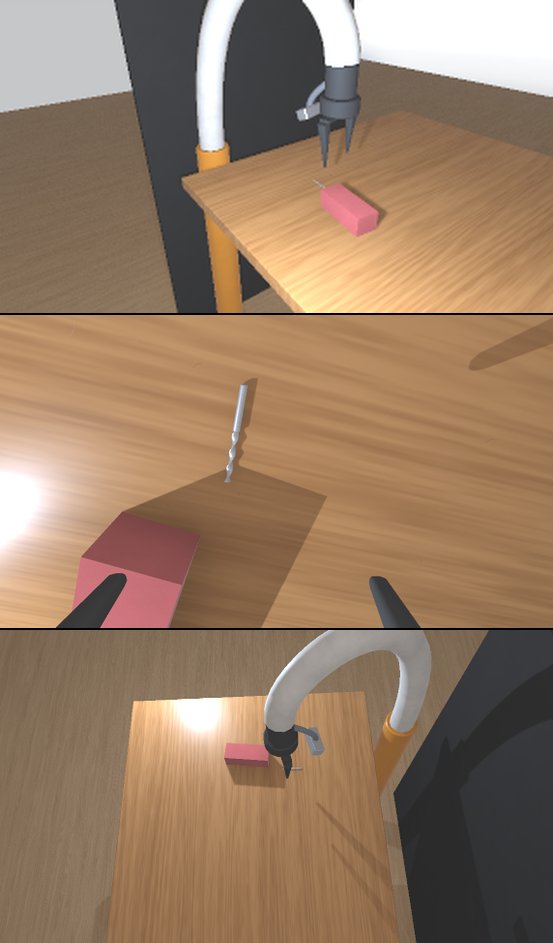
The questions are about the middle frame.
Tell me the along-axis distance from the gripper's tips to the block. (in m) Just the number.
0.035
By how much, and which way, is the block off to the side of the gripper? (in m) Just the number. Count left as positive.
+0.054
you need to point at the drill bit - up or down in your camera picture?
up
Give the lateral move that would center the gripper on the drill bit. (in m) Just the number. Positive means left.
+0.011
